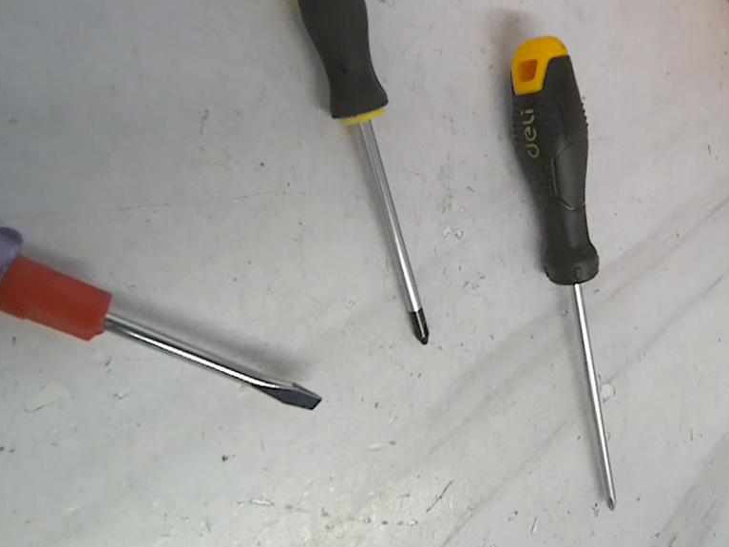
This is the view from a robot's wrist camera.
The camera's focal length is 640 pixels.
Query: Let me check the distance from the point at <523, 539> to the point at <105, 498>. Report lengths in cm.
Result: Going straight from the point at <523, 539> to the point at <105, 498> covers 15.4 centimeters.
Query: Next, the distance between the point at <101, 205> and the point at <721, 146>. Report lengths in cm.
Result: Measured in 3D, the distance from the point at <101, 205> to the point at <721, 146> is 28.3 centimeters.
Query: closest to cam between the point at <101, 205> and the point at <523, 539>?
Result: Of the point at <101, 205> and the point at <523, 539>, the lower depth value goes to the point at <101, 205>.
Query: Please tell me whether the point at <184, 230> or the point at <721, 146> is farther from the camera.
Result: Comparing how far the point at <184, 230> and the point at <721, 146> are from the camera, the farther is the point at <721, 146>.
Query: Let me know the depth of the point at <314, 87>. Report lengths in cm.
Result: The distance between the lens and the point at <314, 87> is 20.1 centimeters.
